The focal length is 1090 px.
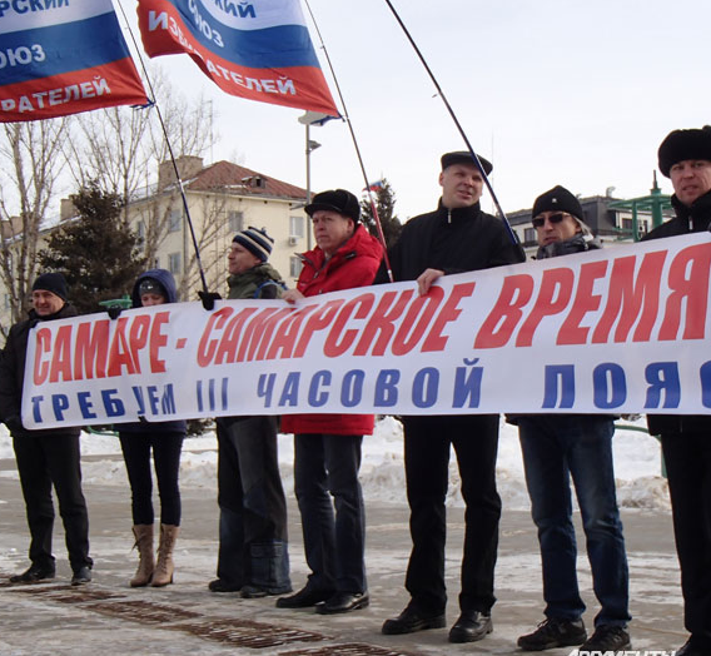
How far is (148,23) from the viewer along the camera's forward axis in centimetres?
714

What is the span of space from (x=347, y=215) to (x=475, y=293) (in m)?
1.20

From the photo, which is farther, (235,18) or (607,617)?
(235,18)

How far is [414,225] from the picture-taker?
549cm

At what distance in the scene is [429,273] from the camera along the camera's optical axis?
5266mm

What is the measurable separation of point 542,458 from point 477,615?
78 centimetres

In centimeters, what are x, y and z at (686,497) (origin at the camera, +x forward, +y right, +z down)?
(416, 127, 65)

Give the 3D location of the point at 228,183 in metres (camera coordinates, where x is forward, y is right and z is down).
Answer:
(44.04, -5.14, -5.85)

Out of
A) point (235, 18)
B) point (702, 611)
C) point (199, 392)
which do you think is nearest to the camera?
point (702, 611)

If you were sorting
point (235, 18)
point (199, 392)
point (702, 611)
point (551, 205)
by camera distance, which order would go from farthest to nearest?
point (235, 18) > point (199, 392) > point (551, 205) > point (702, 611)

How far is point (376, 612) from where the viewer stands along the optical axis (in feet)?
18.6

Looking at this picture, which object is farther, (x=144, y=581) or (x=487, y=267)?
(x=144, y=581)

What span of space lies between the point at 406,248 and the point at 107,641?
2.37 meters

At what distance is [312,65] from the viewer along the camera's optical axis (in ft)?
24.7

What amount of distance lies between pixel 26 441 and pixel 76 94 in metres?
2.46

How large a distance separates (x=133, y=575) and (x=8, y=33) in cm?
394

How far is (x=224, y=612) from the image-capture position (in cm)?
565

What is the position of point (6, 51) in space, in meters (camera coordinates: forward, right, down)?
(7.77, -2.48, -1.97)

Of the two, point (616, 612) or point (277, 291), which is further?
point (277, 291)

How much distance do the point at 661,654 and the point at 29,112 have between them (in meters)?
5.67

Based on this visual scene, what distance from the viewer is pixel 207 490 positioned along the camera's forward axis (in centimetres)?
1403

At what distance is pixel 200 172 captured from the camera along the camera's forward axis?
38194 millimetres

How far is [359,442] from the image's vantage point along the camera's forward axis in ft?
19.5
